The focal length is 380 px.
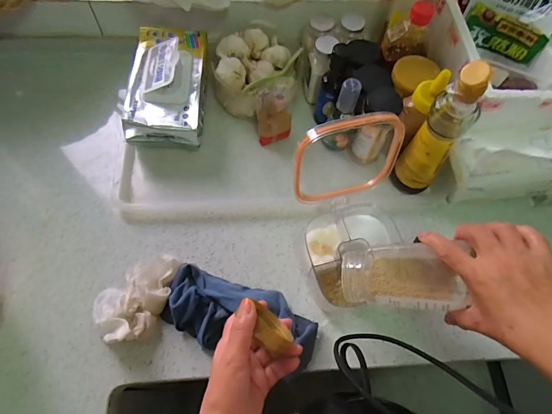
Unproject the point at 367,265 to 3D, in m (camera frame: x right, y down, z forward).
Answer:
(0.117, 0.075, 0.484)

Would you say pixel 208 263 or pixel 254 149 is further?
pixel 254 149

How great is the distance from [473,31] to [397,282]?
0.45 m

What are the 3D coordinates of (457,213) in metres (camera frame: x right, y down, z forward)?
(0.305, 0.010, 0.635)

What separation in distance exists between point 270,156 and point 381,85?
0.22 m

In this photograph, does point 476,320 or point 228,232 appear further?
point 228,232

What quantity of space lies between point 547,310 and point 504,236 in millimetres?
76

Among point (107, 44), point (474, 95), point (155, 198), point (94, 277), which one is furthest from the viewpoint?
point (107, 44)

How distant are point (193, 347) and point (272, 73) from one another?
45.3 centimetres

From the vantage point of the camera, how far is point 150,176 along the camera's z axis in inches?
24.72

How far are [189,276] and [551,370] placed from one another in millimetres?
415

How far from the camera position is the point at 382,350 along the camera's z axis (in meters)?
0.53

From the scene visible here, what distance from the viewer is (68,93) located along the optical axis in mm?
690

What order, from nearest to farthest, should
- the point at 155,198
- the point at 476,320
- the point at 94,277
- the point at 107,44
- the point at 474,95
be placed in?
the point at 476,320 < the point at 474,95 < the point at 94,277 < the point at 155,198 < the point at 107,44

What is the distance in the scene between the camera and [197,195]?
0.62 m

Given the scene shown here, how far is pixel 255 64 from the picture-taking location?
642 millimetres

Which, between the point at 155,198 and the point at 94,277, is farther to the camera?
the point at 155,198

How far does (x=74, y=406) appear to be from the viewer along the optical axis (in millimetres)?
483

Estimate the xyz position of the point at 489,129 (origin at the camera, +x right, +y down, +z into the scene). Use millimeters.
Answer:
(318, -115, 565)

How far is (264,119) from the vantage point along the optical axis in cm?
61.9

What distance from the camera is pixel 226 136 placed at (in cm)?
65.9

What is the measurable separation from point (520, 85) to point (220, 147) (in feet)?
1.60

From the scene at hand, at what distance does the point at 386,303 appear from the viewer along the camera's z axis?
416 millimetres
